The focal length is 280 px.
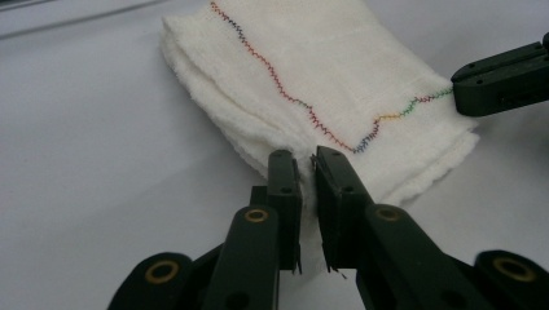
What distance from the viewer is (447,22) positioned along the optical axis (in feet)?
0.756

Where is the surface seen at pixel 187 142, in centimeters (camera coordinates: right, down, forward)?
(-4.2, -0.6, 13.4)

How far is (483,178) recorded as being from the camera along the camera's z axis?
0.162 metres

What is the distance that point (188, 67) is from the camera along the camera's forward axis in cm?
12.5

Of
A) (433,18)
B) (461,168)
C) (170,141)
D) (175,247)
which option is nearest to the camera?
(175,247)

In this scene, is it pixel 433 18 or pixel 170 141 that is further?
pixel 433 18

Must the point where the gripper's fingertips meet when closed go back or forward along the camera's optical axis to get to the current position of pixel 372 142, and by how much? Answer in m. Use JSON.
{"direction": "forward", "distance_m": 0.023}

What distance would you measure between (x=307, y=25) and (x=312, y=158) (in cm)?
9.9

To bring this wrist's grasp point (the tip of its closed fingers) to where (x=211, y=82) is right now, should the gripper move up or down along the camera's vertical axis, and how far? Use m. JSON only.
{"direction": "up", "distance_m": 0.039}

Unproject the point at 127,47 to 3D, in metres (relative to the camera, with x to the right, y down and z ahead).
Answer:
(-0.080, -0.059, 0.152)

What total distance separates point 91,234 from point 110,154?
3.5 centimetres

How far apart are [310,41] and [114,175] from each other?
12.2 cm

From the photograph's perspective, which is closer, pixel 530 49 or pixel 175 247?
pixel 175 247

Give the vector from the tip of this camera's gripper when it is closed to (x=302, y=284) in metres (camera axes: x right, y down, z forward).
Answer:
(0.002, 0.046, 0.002)

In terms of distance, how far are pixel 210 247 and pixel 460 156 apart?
5.69 inches

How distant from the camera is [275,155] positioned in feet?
0.320

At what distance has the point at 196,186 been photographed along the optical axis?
125 mm

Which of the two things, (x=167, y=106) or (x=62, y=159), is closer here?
(x=62, y=159)

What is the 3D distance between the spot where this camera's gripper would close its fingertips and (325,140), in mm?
22

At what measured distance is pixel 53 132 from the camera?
0.123 metres

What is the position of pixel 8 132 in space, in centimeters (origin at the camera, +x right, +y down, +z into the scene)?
(-11.4, -1.0, 11.9)

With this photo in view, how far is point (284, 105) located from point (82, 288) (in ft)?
0.344

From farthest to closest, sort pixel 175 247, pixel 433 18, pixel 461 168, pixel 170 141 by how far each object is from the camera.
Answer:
pixel 433 18, pixel 461 168, pixel 170 141, pixel 175 247

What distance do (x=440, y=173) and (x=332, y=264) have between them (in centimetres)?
10.4

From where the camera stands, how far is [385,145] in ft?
0.458

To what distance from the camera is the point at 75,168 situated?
11.8 cm

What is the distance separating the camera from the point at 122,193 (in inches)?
4.64
